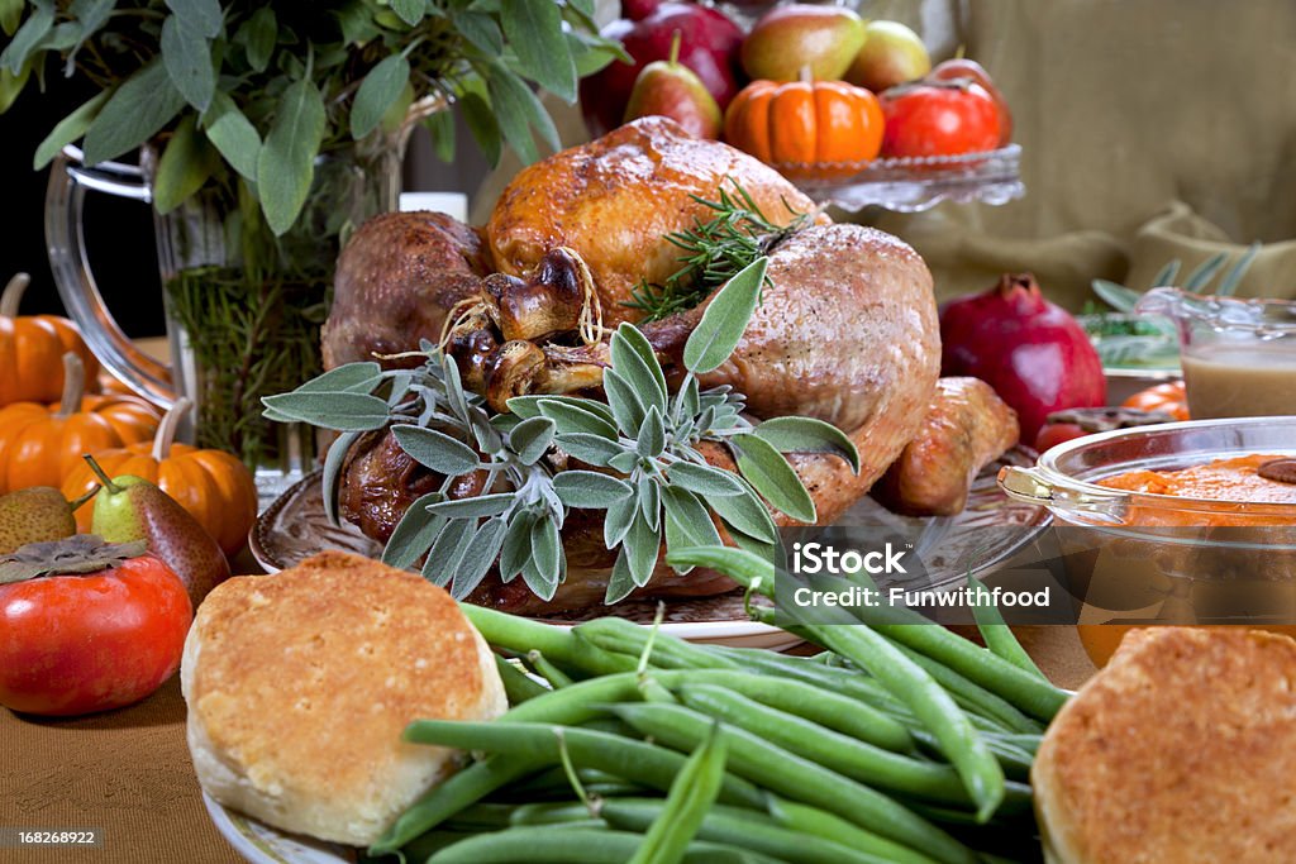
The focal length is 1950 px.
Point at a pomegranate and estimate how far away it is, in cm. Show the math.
Location: (1023, 352)
Edges: (949, 302), (1102, 404)
Size in pixels = sqrt((1102 - 949)^2 + (404 - 302)^2) = 184 px
True size ≈ 10.1 cm
Distance from the camera = focal length * true size / size in pixels = 1950 * 10.1 / 184 = 107.0 cm
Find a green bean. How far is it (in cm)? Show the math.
Location: (579, 749)
Edges: (413, 722), (762, 793)
Size in pixels = sqrt((762 - 413)^2 + (793 - 722)^2) = 356 px
True size ≈ 10.4 cm
Distance from the camera = focal length * true size / size in pixels = 1950 * 10.4 / 356 = 57.0 cm
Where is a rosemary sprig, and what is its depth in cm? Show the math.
Location: (713, 253)
Edges: (642, 311), (786, 203)
Size in pixels = sqrt((786 - 642)^2 + (311 - 203)^2) = 180 px
True size ≈ 7.8 cm
Distance from the camera = focal length * true size / size in pixels = 1950 * 7.8 / 180 = 84.5 cm
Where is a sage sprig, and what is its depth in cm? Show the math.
Location: (590, 434)
Edges: (268, 414), (854, 449)
Size in pixels = sqrt((854 - 268)^2 + (449 - 414)^2) = 587 px
True size ≈ 22.5 cm
Distance from the camera = focal length * true size / size in pixels = 1950 * 22.5 / 587 = 74.7 cm
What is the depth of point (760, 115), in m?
1.170
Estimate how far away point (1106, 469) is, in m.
0.784
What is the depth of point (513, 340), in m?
0.759
